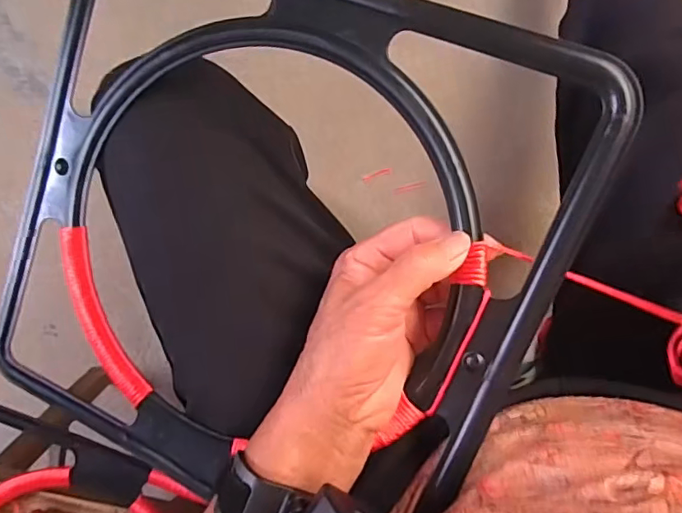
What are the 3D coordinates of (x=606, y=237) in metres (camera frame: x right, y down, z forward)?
(0.220, -0.016, 0.453)

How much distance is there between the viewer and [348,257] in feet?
1.001

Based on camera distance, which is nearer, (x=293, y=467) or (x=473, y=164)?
(x=293, y=467)

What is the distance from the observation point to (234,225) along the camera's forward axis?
35.2 centimetres

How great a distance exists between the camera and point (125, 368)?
0.363 m

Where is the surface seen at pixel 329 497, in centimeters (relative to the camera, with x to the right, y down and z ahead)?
(-0.6, 11.3, 25.6)

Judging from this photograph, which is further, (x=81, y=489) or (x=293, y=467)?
(x=81, y=489)

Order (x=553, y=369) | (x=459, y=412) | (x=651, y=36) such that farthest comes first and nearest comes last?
(x=651, y=36)
(x=553, y=369)
(x=459, y=412)

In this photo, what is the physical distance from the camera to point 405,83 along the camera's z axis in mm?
286

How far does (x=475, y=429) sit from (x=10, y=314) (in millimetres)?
331

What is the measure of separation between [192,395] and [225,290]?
72 mm

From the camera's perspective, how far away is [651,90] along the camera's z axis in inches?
18.33

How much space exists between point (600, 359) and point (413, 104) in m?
0.259

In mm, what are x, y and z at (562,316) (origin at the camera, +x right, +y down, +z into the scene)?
(174, 47, 431)

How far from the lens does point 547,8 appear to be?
78.9 centimetres

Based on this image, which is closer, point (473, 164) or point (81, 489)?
point (81, 489)

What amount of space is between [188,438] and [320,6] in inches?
10.95

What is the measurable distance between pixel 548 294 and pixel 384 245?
8.9 centimetres

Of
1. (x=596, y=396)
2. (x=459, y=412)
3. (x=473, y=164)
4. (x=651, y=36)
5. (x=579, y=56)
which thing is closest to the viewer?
(x=579, y=56)

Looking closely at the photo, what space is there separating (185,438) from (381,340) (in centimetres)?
16.8

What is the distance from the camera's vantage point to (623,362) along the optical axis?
40.7cm

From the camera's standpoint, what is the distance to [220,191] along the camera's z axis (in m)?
0.355

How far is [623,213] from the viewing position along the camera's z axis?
0.446 m
